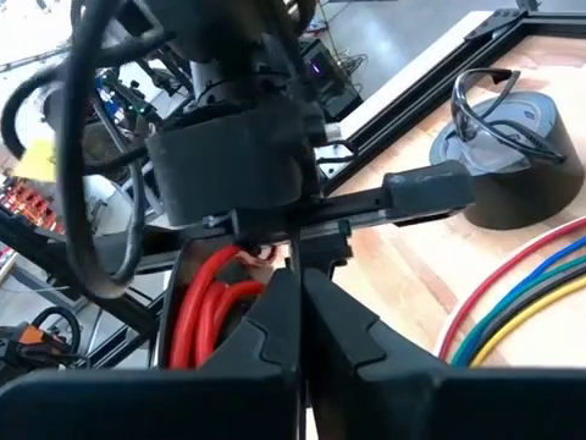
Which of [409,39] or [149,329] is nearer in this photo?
[149,329]

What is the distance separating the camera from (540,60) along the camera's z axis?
0.51 metres

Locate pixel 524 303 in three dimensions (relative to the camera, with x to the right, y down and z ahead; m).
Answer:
(0.178, 0.065, 0.319)

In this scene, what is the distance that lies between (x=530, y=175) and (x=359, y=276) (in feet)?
0.65

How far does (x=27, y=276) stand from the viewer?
3.25 m

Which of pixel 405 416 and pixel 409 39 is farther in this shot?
pixel 409 39

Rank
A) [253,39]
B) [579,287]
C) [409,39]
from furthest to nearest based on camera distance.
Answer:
1. [409,39]
2. [579,287]
3. [253,39]

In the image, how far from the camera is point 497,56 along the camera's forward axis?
0.56 meters

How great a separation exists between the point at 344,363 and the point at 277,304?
1.9 centimetres

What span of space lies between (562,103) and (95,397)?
0.52 metres

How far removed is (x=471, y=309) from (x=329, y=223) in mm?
220

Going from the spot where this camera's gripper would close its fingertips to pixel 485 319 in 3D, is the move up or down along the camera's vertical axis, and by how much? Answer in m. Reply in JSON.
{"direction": "down", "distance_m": 0.061}

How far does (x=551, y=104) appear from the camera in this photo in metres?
0.34

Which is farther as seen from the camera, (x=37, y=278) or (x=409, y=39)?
(x=37, y=278)

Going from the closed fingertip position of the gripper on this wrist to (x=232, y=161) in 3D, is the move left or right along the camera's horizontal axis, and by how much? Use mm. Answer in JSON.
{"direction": "left", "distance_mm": 22}

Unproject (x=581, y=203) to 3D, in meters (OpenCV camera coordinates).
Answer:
(0.240, -0.014, 0.348)

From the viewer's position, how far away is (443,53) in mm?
656

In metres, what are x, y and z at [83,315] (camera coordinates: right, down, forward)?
(-1.815, 0.831, 3.265)

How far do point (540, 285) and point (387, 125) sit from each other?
0.34 metres

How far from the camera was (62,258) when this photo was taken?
568mm

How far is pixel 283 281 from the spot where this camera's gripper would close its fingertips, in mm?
16

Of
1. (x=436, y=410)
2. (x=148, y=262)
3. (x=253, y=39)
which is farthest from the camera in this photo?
(x=148, y=262)

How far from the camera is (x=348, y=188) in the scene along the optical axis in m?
0.59

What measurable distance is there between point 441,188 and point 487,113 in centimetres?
24.1

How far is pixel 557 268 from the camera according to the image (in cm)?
32.0

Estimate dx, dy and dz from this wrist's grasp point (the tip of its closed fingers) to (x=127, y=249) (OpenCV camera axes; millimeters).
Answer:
(-78, -4, 68)

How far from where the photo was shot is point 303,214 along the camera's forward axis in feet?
0.61
